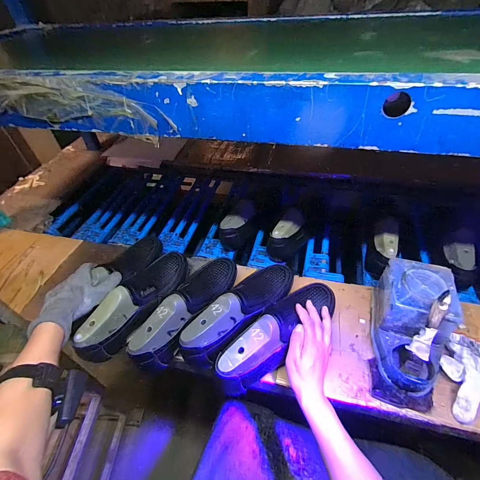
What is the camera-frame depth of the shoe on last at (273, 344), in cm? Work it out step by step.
Opposite edges: (220, 386), (330, 288)
Physical span across the view: about 26.4 cm
Apparent span = sqrt((330 - 220)^2 + (386 - 288)^2) = 147 px
Focal length: about 270 px
Depth = focal length * physical span / apparent span = 270 * 26.4 / 147 = 48.5 cm
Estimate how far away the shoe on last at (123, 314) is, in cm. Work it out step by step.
Opposite edges: (177, 252), (82, 358)
Physical span across the view: about 28.5 cm
Apparent span = sqrt((177 - 82)^2 + (358 - 252)^2) = 142 px
Depth = focal length * physical span / apparent span = 270 * 28.5 / 142 = 54.2 cm
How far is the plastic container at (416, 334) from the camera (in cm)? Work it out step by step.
Opposite edges: (426, 263), (397, 407)
Physical span across the view: about 24.5 cm
Apparent span = sqrt((426 - 397)^2 + (407 - 263)^2) = 147 px
Depth = focal length * physical span / apparent span = 270 * 24.5 / 147 = 45.0 cm
